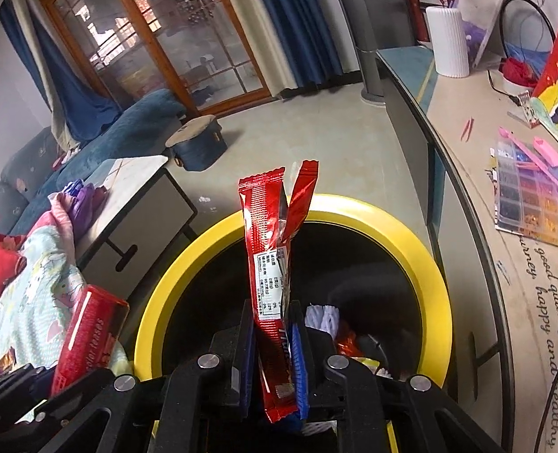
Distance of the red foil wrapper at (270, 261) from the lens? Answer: That's 0.10 m.
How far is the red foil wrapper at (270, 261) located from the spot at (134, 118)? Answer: It comes to 2.01 m.
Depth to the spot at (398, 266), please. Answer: Around 0.21 m.
